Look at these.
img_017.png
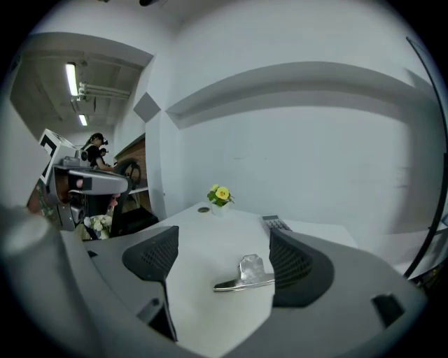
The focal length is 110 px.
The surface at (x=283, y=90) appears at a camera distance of 43.9 centimetres.
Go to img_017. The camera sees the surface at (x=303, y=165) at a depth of 46.1 centimetres.
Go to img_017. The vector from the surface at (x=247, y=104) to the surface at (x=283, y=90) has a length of 22.1 centimetres.
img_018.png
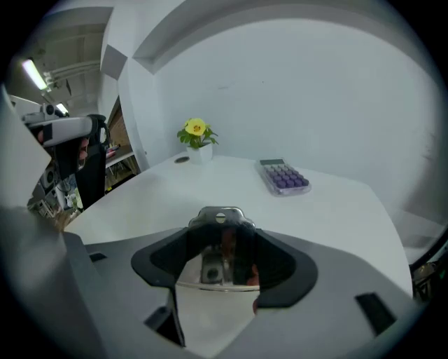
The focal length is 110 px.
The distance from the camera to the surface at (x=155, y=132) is 67.6 centimetres.
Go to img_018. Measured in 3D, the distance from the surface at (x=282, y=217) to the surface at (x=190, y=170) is 28.9 centimetres.
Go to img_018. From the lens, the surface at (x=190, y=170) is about 33.8 centimetres away.
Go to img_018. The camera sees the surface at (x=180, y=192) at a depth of 24.9 centimetres.
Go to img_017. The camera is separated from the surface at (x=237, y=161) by 65.3 centimetres.
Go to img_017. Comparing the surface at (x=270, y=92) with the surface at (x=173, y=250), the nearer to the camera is the surface at (x=173, y=250).
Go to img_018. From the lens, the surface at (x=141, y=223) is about 17.0 centimetres away.
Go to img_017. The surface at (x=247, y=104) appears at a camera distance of 55.7 centimetres.
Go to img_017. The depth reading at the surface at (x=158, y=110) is 72.7 centimetres.
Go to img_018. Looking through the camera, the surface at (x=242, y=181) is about 26.5 centimetres away.
